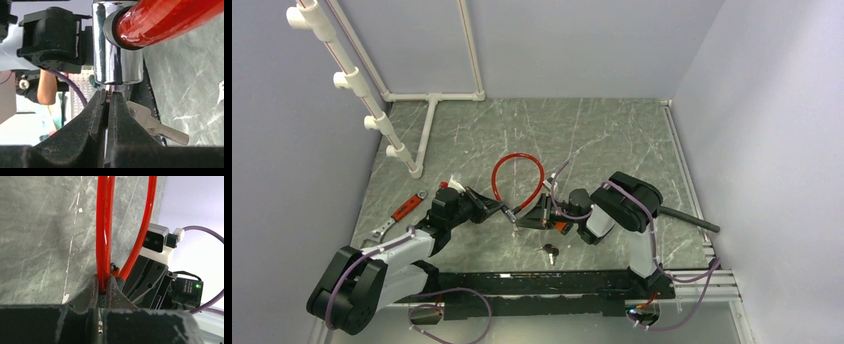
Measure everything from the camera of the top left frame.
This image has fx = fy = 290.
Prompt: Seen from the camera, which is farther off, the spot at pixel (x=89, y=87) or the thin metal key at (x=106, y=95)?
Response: the spot at pixel (x=89, y=87)

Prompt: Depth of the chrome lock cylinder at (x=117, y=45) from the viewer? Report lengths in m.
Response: roughly 0.128 m

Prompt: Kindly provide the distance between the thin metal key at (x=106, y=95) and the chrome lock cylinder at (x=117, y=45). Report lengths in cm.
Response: roughly 2.4 cm

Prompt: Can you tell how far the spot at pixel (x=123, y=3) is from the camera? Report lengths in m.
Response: roughly 0.129 m

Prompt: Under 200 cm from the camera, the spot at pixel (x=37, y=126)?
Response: no

